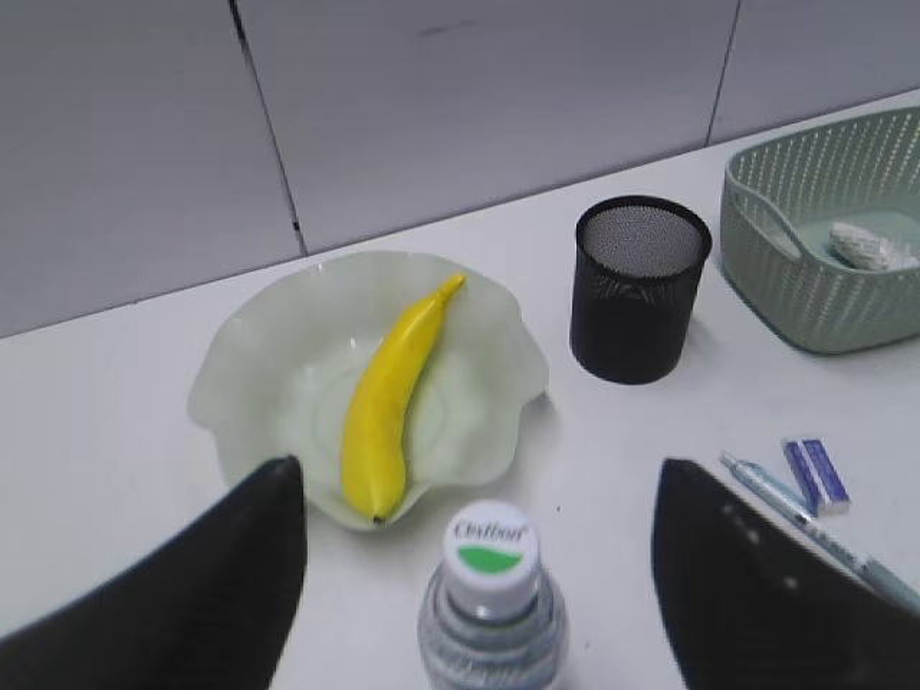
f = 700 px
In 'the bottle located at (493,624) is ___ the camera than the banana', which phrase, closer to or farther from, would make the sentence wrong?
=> farther from
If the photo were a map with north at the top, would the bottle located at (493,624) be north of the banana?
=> no
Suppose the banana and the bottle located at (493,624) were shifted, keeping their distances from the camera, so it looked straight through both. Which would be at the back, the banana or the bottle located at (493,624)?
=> the banana
